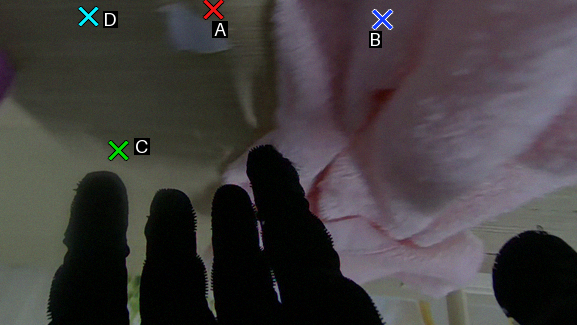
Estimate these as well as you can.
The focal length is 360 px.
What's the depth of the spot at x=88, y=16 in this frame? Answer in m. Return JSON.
{"result_m": 0.115}
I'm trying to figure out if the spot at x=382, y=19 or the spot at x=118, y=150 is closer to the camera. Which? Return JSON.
{"result": "spot at x=382, y=19"}
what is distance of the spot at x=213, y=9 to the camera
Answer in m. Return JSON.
{"result_m": 0.109}
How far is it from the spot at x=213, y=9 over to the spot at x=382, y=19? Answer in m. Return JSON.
{"result_m": 0.051}
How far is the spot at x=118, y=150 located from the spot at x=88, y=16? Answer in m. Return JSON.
{"result_m": 0.097}
